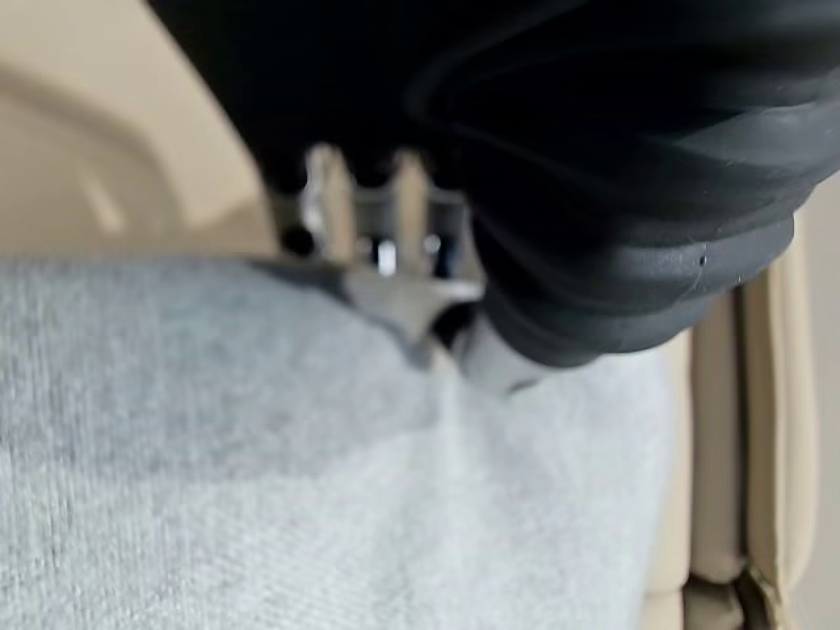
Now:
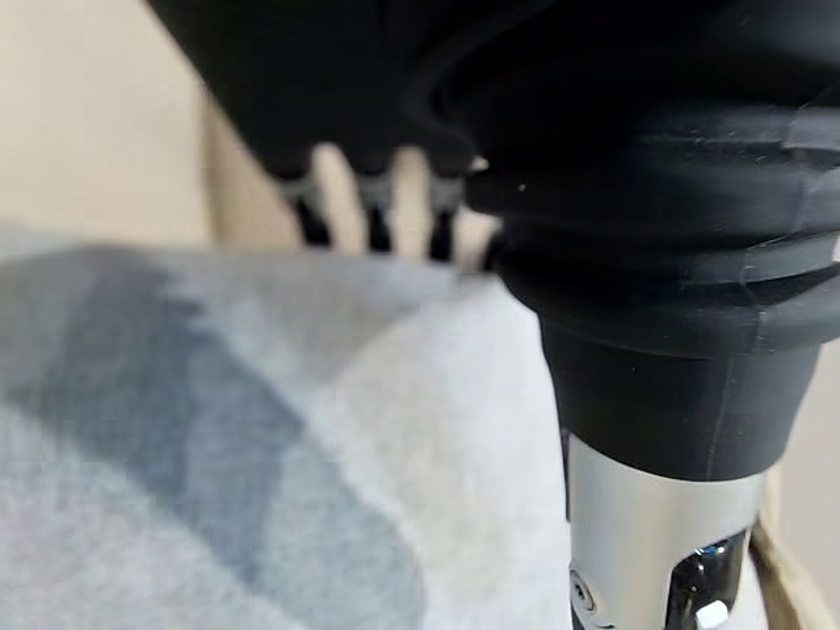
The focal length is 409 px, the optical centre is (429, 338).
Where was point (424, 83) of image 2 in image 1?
on the gripper
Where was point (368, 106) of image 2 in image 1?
on the gripper
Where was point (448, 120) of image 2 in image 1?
on the gripper
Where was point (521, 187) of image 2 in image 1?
on the gripper
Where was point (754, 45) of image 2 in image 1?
on the gripper
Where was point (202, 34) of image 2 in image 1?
on the gripper
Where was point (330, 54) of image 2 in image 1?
on the gripper
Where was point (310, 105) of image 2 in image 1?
on the gripper
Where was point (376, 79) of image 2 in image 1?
on the gripper
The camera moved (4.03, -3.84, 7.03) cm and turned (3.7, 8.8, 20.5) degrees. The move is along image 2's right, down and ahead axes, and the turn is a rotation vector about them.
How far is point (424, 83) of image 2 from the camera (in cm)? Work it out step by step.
Match in image 1: it moves with the camera, so can't triangulate
Depth ≈ 6.2 cm
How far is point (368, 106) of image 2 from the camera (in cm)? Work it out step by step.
Match in image 1: it moves with the camera, so can't triangulate
Depth ≈ 7.9 cm
